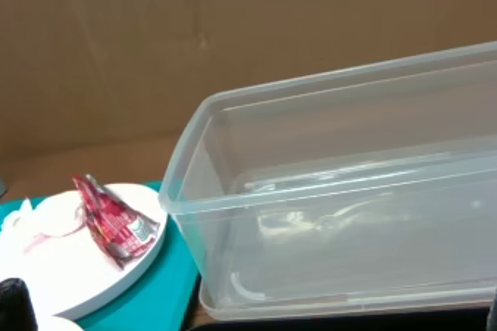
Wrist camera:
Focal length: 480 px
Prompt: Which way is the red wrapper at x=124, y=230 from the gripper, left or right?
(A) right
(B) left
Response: B

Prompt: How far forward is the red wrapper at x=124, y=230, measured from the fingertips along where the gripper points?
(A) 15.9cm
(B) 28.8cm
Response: B

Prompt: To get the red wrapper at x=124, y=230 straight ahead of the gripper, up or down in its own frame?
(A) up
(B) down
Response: B

